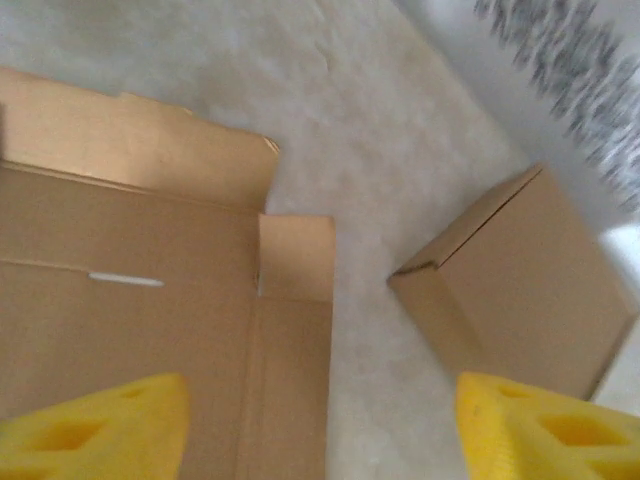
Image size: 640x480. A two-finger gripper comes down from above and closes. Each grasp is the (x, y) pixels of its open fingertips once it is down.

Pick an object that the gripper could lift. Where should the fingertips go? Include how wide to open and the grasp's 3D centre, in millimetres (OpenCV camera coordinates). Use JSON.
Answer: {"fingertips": [[222, 237], [346, 240]], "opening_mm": 84, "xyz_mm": [-20, -3, 253]}

